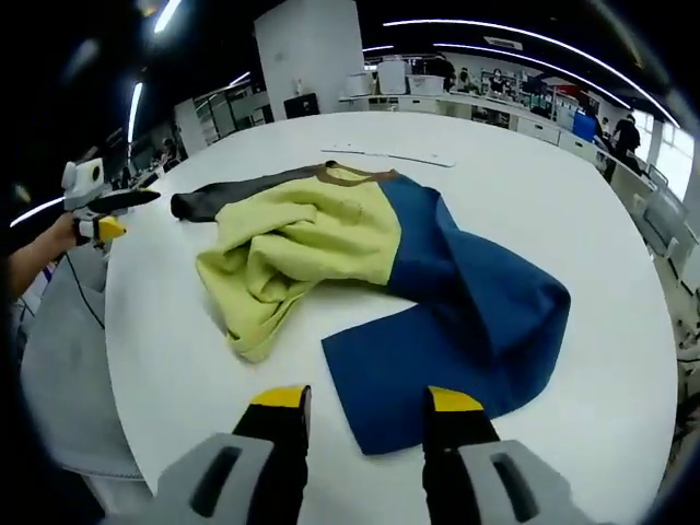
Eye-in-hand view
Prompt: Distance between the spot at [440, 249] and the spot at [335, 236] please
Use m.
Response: 0.085 metres

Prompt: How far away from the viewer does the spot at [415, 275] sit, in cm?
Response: 16.5 centimetres

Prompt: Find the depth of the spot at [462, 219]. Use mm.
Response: 236 millimetres

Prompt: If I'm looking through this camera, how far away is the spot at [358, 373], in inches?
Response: 5.2 inches

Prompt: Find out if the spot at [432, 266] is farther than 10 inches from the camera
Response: no

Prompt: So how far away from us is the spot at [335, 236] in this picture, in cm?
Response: 18.5 centimetres

